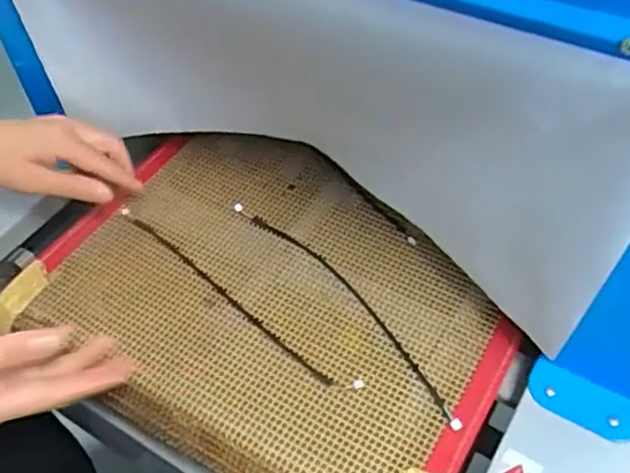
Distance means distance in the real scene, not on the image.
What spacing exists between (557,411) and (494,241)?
0.418 feet

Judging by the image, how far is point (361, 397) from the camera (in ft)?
1.615

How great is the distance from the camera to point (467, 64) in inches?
14.37

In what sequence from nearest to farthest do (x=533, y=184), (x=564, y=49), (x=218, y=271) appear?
(x=564, y=49) < (x=533, y=184) < (x=218, y=271)

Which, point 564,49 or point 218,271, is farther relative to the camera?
point 218,271

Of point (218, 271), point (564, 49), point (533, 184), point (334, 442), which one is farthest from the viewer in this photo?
point (218, 271)

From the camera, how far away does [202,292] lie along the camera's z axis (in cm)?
56.8

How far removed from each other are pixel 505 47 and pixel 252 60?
0.218 meters

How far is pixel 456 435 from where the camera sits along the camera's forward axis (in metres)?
0.469

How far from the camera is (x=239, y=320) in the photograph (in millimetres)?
549

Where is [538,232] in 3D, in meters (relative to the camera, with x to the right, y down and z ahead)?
(0.145, -0.003, 0.436)

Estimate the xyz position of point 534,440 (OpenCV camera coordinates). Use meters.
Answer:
(0.150, 0.139, 0.459)

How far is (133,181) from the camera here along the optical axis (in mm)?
611

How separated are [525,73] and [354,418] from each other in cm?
26.7

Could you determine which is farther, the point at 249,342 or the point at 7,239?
the point at 7,239

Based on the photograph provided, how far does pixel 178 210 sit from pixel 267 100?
5.78 inches

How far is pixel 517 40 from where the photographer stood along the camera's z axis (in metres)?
0.328

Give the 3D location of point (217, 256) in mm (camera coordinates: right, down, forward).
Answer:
(-86, 18, 591)

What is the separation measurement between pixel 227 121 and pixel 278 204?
8.8 centimetres

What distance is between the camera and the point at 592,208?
378mm

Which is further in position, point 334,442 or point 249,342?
point 249,342

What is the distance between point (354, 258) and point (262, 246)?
3.21 inches

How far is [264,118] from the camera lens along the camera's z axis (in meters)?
0.574
